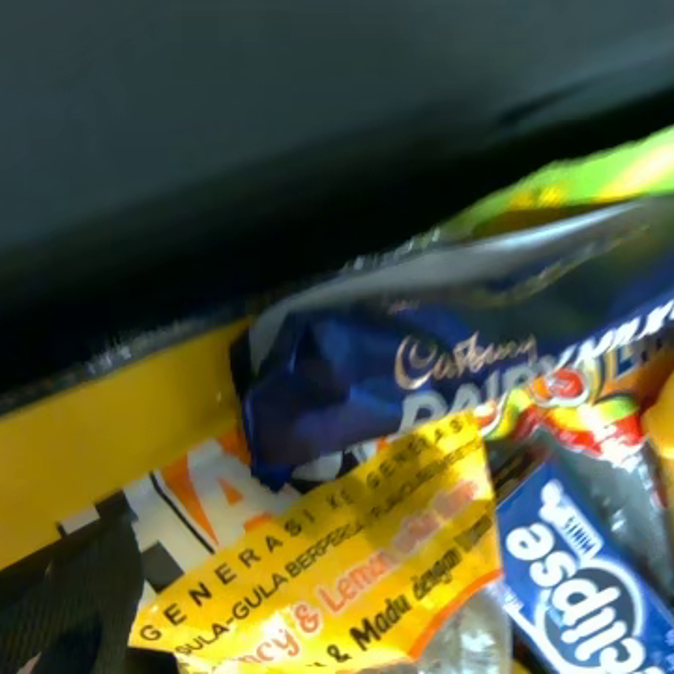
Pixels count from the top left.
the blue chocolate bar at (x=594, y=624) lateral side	right
